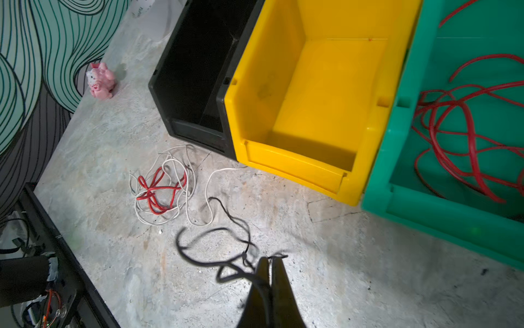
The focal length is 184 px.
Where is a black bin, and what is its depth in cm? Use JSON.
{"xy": [195, 133], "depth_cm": 22.0}
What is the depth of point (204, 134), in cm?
21.0
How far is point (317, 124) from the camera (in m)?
0.200
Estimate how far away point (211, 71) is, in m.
0.269
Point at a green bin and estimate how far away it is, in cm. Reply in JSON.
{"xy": [391, 158], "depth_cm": 10.7}
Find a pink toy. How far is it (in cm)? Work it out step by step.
Position in the image: (99, 79)
Edge pixels: (98, 63), (105, 98)
Apparent size = sqrt((105 - 98)**2 + (98 - 63)**2) = 36 px
Actual size ~ 7.2 cm
Distance from the camera = focal length * actual size / apparent size = 184 * 7.2 / 36 = 36.8 cm
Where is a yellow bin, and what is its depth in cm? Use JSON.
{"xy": [326, 99], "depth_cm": 20.3}
